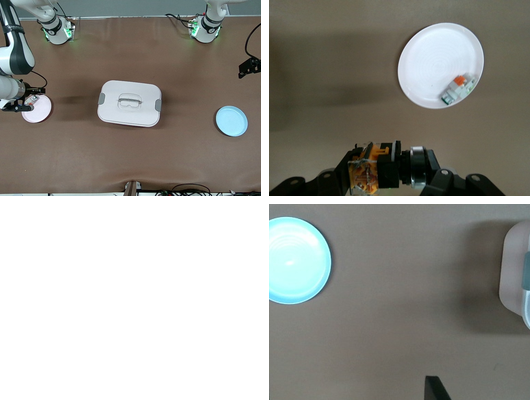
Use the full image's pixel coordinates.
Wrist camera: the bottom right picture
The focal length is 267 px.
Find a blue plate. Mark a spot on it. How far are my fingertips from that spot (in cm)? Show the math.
Where the fingertips would meet: pixel (346, 391), depth ≈ 16.4 cm
Blue plate: pixel (288, 261), depth ≈ 57.1 cm
Forward = object depth − fingertip depth = 57.1 − 16.4 = 40.7 cm
Right of the fingertips ≈ -15.0 cm
Down from the fingertips ≈ -12.6 cm
Straight-line distance = √(forward² + right² + down²) = √(40.7² + (-15.0)² + (-12.6)²) = 45.2 cm
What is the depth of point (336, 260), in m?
0.579
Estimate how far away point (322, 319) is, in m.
0.600
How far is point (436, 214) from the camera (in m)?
0.566
